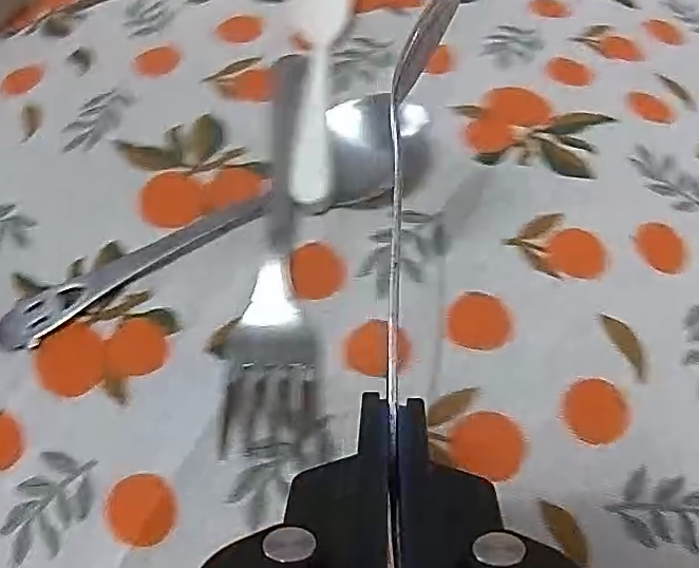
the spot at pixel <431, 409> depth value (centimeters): 18.2
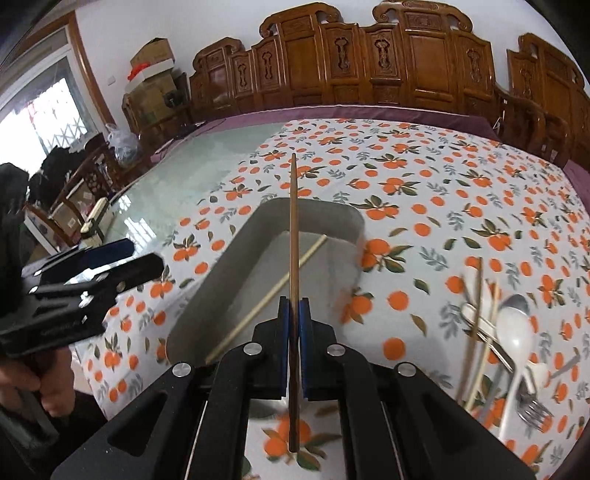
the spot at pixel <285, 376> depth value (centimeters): 7.0
